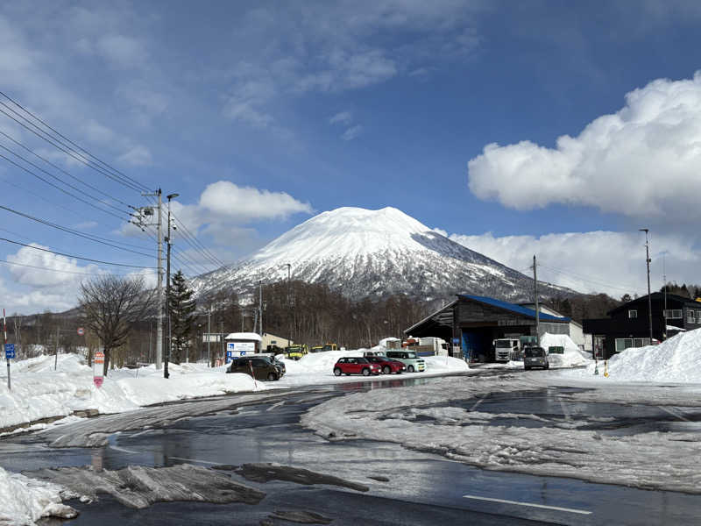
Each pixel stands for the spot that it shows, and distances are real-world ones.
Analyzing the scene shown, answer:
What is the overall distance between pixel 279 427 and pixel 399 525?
10.3 m

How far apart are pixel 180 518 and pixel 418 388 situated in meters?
22.0

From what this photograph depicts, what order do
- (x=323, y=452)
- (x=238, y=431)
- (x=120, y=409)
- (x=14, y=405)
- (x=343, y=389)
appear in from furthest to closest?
(x=343, y=389) → (x=120, y=409) → (x=14, y=405) → (x=238, y=431) → (x=323, y=452)

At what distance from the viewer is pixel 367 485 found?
9031mm

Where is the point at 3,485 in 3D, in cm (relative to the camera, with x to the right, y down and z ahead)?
(-421, 270, 752)

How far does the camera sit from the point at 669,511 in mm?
7285

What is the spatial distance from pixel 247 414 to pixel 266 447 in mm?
7625

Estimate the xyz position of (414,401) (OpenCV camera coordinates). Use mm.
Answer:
(2309, 4979, 22188)

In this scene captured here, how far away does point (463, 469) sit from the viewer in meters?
10.2

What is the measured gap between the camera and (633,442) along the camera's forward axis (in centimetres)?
1245

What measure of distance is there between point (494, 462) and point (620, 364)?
32579mm

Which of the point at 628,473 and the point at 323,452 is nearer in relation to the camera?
the point at 628,473

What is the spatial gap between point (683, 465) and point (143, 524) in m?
8.20

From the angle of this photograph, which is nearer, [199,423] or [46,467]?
[46,467]

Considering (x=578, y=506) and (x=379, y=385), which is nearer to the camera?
(x=578, y=506)

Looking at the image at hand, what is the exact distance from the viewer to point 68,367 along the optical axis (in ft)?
183

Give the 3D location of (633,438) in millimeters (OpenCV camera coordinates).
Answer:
(5893, 3664, 12906)

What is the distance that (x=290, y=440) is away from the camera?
46.1ft

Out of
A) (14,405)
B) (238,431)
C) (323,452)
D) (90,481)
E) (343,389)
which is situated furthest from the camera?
(343,389)

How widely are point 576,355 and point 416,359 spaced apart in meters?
22.6

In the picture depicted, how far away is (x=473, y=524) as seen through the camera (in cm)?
688

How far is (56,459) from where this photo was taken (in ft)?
39.3

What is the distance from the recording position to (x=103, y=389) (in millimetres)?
23781
